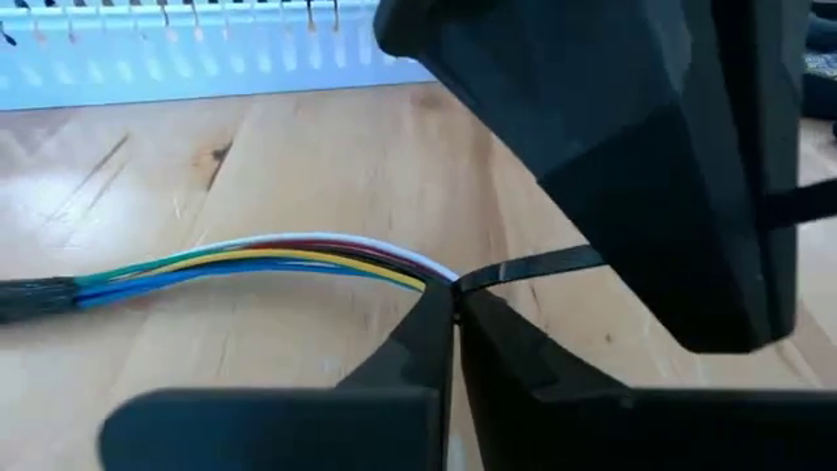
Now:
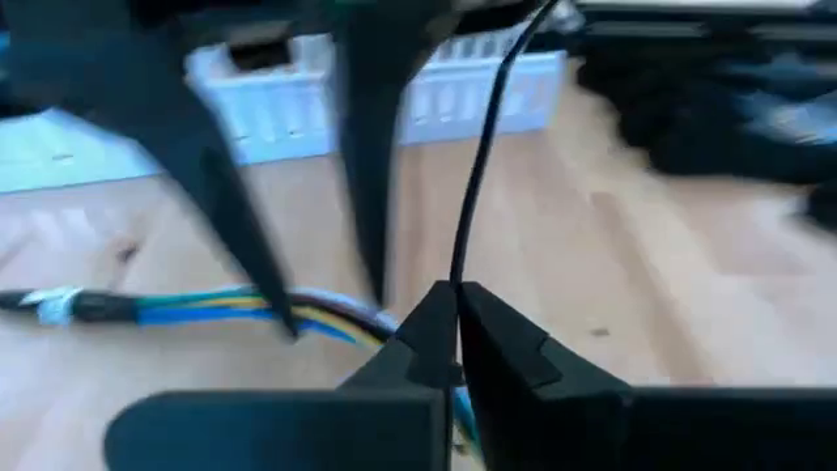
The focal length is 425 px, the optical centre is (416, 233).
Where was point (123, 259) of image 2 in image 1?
[216, 159]
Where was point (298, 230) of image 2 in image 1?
[373, 142]
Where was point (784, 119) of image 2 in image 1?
[812, 64]
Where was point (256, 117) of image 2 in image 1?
[330, 44]
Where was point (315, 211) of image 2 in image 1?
[386, 128]
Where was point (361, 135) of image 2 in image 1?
moved
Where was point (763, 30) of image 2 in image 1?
out of view
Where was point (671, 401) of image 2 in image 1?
on the gripper
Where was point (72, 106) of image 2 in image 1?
moved
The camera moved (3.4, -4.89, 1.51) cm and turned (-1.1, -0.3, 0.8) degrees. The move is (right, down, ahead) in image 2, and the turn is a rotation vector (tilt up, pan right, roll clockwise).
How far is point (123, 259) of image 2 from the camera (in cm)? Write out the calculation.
Match in image 1: (216, 159)
Lens distortion: small
Without the rotation = (216, 159) rotated by (1.1, 0.3, -0.8) degrees = (217, 154)
Disparity in y = 154 − 259 = -105 px
Pixels from centre = 154 − 233 = -79 px
Depth = (focal length × move down − pixels from centre × move ahead) / disparity = (425 × (-4.89) − (-79) × 1.51) / (-105) = (-2078.25 − (-119.29)) / (-105) = -1958.96 / (-105) = 18.7 cm
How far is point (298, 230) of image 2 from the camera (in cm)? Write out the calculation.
Match in image 1: (373, 142)
Lens distortion: small
Without the rotation = (373, 142) rotated by (1.1, 0.3, -0.8) degrees = (374, 134)
Disparity in y = 134 − 230 = -96 px
Pixels from centre = 134 − 233 = -99 px
Depth = (focal length × move down − pixels from centre × move ahead) / disparity = (425 × (-4.89) − (-99) × 1.51) / (-96) = (-2078.25 − (-149.49)) / (-96) = -1928.76 / (-96) = 20.1 cm
